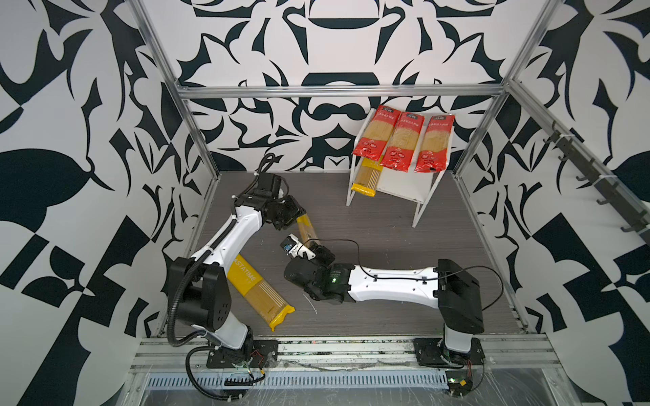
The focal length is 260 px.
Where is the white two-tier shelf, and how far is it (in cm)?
(368, 177), 97.1 cm
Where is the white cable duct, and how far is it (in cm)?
(423, 378), 72.0 cm
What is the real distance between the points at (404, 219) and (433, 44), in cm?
64.3
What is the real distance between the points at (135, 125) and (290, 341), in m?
0.804
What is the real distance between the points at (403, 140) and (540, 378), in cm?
79.0
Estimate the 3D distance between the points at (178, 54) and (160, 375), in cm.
100.0
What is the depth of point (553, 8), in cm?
75.4
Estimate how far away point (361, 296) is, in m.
0.540
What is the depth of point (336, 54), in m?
0.878
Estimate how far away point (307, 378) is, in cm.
71.9
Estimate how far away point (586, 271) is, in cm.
66.5
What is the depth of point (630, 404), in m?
0.572
